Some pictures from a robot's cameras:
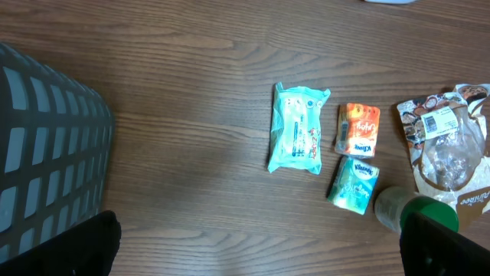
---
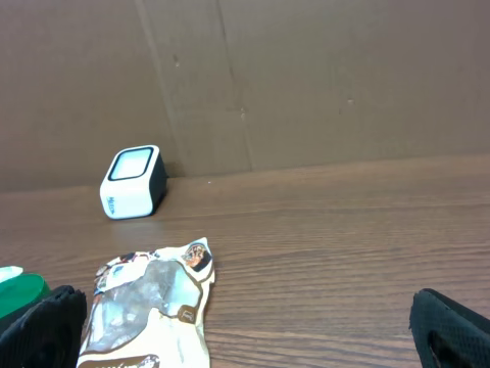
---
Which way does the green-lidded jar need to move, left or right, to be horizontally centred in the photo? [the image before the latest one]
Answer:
left
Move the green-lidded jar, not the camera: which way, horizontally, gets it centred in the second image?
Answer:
right
